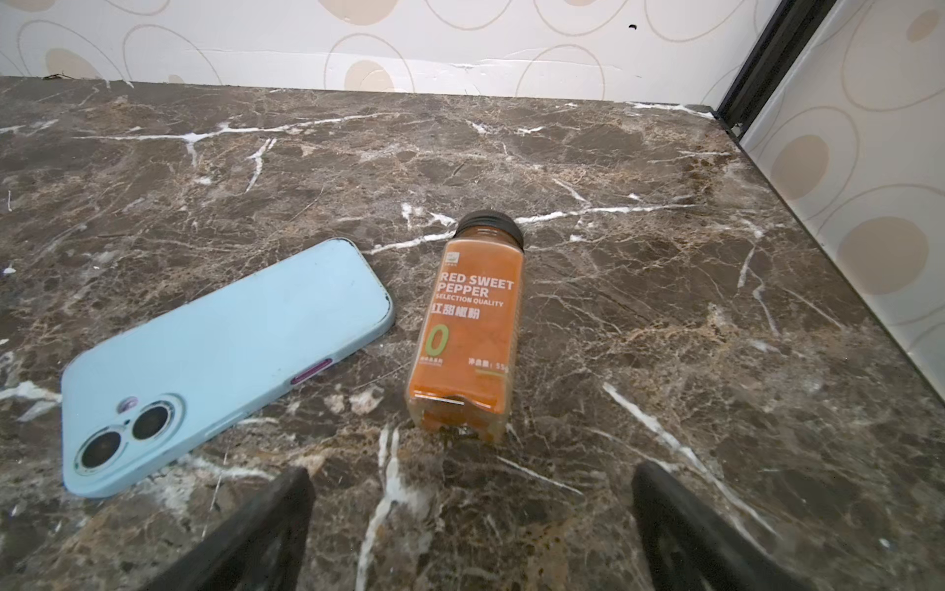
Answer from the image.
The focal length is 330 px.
Q1. What gripper opening do I need for the small orange bottle? (Unit: cm) Format: JSON
A1. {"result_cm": 4.0}

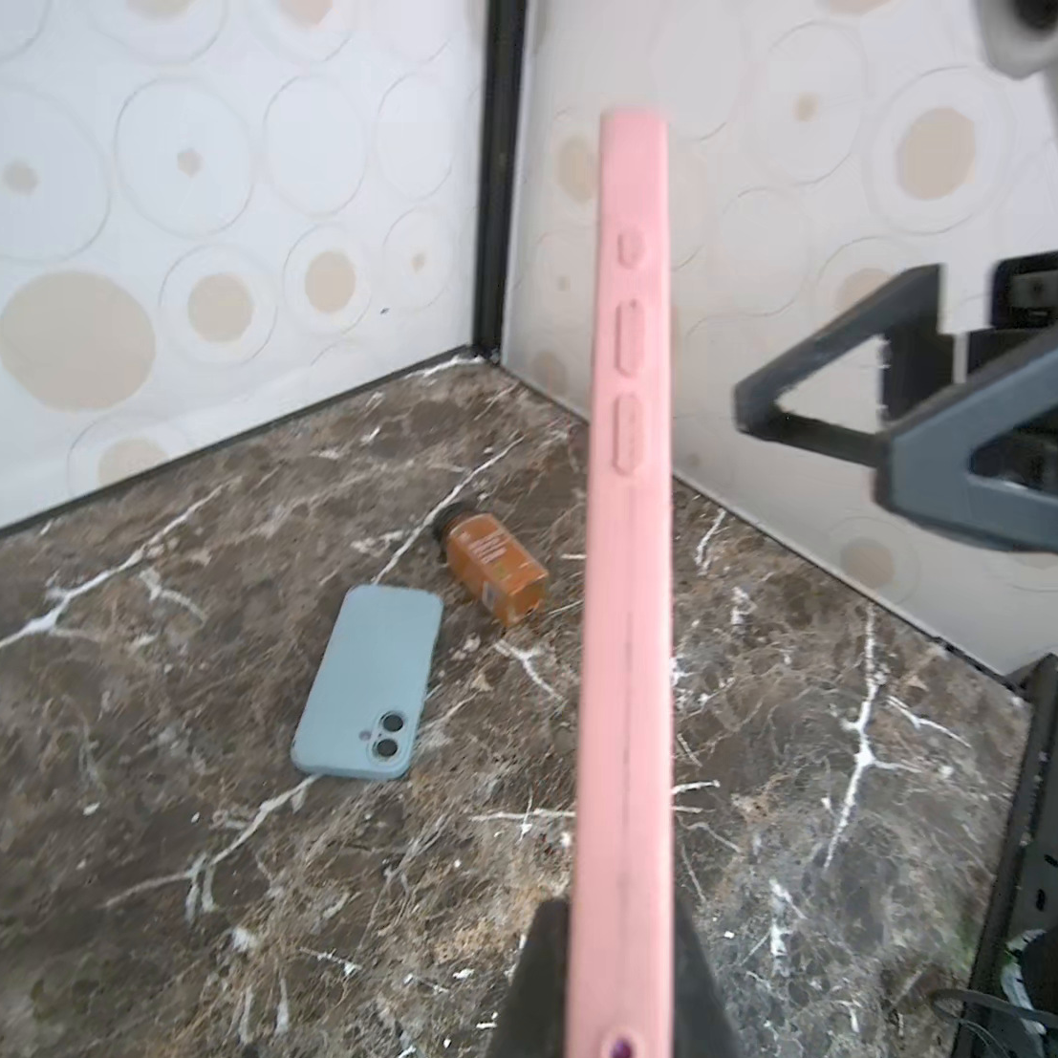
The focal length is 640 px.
Q2. What gripper opening do I need for the grey-blue phone? (Unit: cm) Format: JSON
A2. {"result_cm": 7.6}

